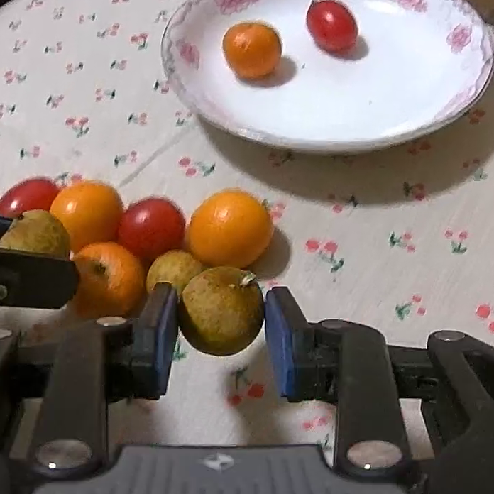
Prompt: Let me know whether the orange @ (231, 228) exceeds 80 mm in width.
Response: Nope

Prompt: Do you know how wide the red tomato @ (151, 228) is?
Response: 28 mm or so.

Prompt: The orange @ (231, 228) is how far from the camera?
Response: About 210 mm from the camera.

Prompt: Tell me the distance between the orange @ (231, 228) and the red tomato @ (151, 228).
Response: Around 35 mm, point to point.

